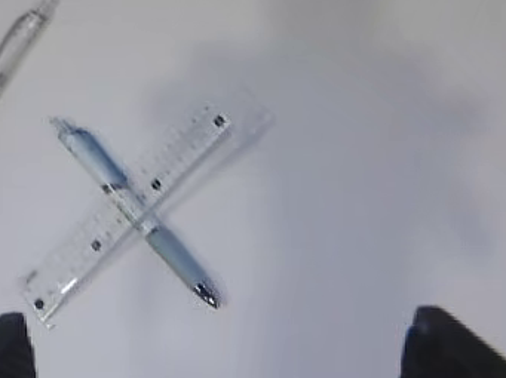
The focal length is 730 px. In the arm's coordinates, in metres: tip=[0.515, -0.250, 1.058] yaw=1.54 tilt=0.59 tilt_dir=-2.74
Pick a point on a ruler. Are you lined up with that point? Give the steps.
Ruler: at (189, 147)
Spot straight below the gripper: (343, 275)
Offset right in the image ≈ -0.080 m
Offset up in the image ≈ 0.070 m
Image right, in the arm's axes = (cos(yaw), sin(yaw)) = (cos(1.54), sin(1.54)) = (0.031, 1.000)
Image up, in the arm's axes = (-sin(yaw), cos(yaw)) = (-1.000, 0.031)
Move = offset right · image right + offset up · image up = -0.080 · (0.031, 1.000) + 0.070 · (-1.000, 0.031) = (-0.072, -0.078) m
Target = tip + move = (0.515, -0.250) + (-0.072, -0.078) = (0.443, -0.328) m
Length of the move = √((-0.072)² + (-0.078)²) = 0.106 m
Lined up (within 0.02 m)? 0.106 ≥ 0.02, so no
